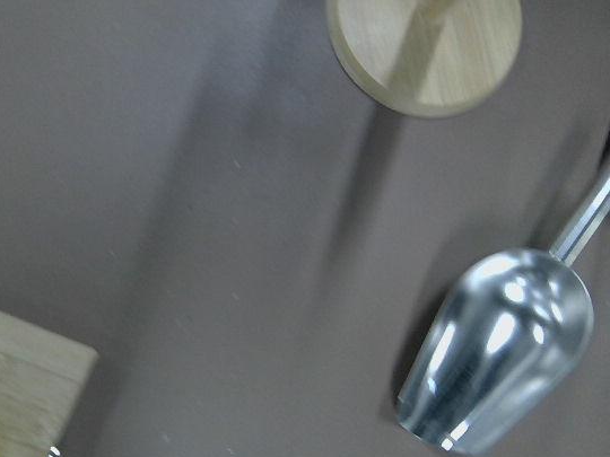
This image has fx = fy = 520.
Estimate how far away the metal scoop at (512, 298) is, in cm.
34.2
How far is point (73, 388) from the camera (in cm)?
31.7
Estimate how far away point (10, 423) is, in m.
0.31
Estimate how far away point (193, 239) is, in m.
0.35
